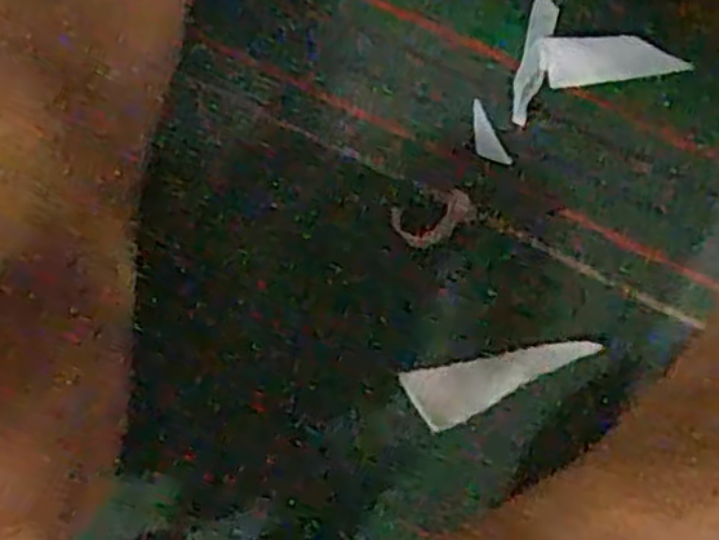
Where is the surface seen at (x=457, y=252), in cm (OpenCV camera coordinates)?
(3.4, -0.6, 30.7)

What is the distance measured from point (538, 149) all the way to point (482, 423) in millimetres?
104

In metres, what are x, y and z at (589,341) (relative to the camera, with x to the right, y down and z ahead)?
(0.076, 0.024, 0.293)

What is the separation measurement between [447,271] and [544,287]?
34 millimetres

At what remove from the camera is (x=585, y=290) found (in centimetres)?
30.2

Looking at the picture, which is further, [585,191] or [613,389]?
[585,191]

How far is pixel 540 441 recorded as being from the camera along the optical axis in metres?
0.281

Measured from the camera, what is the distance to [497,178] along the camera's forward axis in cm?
31.7

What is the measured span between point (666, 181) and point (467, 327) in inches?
3.65

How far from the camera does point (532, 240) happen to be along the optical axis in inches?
12.18

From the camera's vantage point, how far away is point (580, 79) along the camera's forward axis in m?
0.329

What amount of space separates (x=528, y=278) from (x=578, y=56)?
89 millimetres

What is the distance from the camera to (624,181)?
32.0 cm

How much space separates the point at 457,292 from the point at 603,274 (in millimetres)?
51

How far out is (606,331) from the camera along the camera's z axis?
0.295 m

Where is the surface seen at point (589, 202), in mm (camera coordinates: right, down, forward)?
(82, -24, 317)

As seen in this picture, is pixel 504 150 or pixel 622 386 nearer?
pixel 622 386

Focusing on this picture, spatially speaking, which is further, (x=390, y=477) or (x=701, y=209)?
(x=701, y=209)

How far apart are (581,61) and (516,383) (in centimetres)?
12.5

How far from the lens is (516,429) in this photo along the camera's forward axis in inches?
11.15

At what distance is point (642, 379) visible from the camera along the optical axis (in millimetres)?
285
